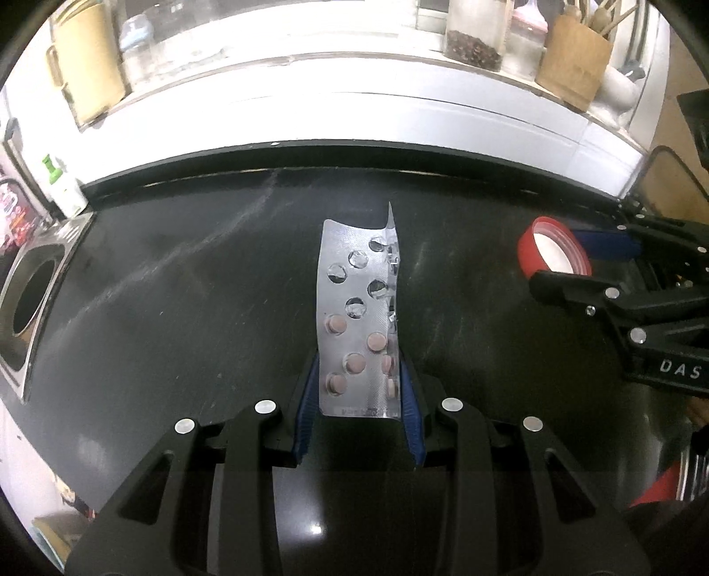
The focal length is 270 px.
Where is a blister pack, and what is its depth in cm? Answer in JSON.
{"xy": [358, 324], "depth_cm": 12.1}
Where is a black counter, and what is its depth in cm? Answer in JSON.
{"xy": [177, 310], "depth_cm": 24.2}
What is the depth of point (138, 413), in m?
0.18
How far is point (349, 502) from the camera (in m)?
0.16
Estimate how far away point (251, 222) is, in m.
0.31
